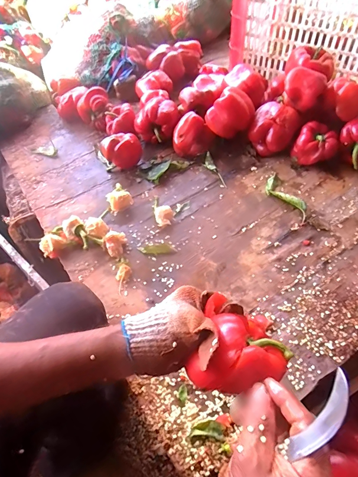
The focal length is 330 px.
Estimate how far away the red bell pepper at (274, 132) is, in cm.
74.7
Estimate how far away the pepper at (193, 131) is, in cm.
76.7
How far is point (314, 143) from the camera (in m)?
0.69
